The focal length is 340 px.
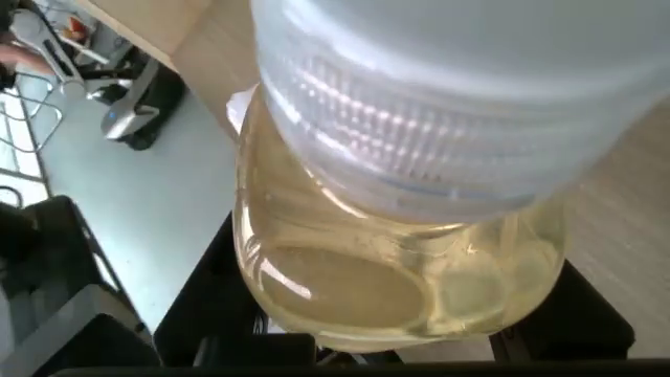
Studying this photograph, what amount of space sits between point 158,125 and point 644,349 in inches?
83.82

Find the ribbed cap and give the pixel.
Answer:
[450,85]

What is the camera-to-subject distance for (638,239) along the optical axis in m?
0.297

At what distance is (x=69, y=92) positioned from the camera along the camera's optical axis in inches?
67.78

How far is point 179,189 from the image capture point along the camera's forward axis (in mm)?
1767

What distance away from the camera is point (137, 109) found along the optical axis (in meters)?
1.801

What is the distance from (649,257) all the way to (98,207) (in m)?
2.457

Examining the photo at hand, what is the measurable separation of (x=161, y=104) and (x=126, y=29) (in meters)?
1.310

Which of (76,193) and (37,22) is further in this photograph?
(76,193)

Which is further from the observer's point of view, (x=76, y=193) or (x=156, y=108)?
(x=76, y=193)

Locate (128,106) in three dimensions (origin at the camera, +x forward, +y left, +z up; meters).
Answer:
(1.800, 1.090, 0.436)

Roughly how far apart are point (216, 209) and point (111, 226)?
31.83 inches

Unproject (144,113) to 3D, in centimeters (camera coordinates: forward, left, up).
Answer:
(183.0, 101.7, 40.3)

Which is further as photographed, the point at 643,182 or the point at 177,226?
the point at 177,226

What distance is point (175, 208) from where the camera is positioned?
1739 millimetres

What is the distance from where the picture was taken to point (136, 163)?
200.8 cm

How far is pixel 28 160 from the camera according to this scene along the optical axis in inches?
101.30

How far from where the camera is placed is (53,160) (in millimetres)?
2534
